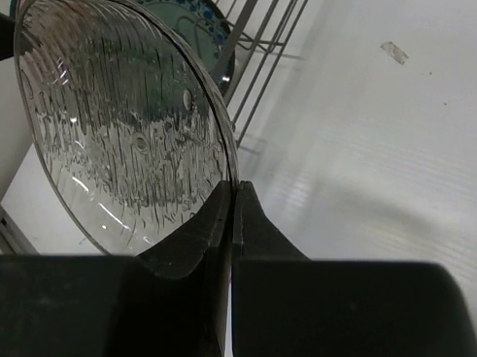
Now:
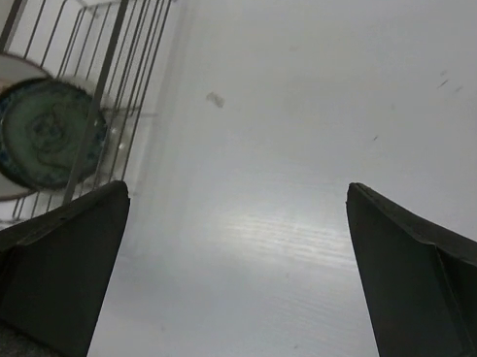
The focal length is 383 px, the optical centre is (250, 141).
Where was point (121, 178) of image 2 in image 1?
[241, 128]
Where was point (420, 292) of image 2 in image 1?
on the gripper
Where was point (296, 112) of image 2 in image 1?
out of view
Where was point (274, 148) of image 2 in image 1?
out of view
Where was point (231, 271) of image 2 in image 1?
hidden
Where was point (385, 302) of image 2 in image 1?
on the gripper
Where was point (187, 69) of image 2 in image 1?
[357, 2]
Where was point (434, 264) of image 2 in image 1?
on the gripper
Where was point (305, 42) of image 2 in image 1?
out of view
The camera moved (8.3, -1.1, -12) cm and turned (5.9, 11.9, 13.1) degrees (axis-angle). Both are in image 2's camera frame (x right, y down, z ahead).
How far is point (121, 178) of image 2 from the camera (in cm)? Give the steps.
In image 1: (241, 128)
Lens distortion: small
Corrected for the turn = (241, 128) rotated by (-5.9, -11.9, -13.1) degrees = (162, 179)
Parallax in x = 162 - 121 = 41 px
Pixels from centre = 162 - 250 = -88 px
Depth = (focal length · move right - pixels from centre · move ahead) / parallax = (383 · 8.3 - (-88) · (-12)) / 41 = (3178.9 - 1056) / 41 = 2122.9 / 41 = 51.8 cm
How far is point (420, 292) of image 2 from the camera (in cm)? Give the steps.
In image 1: it moves with the camera, so can't triangulate
Depth by eye ≈ 8.4 cm
